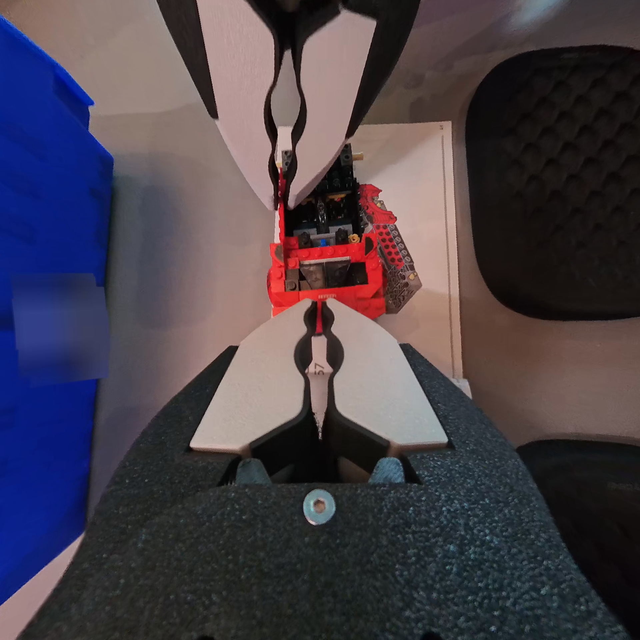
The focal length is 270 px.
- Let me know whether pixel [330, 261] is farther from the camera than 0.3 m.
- nope
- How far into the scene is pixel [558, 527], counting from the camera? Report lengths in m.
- 0.144 m
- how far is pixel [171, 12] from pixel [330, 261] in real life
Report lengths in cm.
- 11.7 cm
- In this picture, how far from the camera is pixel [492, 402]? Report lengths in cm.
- 17.1 cm
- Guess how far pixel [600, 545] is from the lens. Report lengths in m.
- 0.141 m
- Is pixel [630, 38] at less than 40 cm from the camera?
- yep
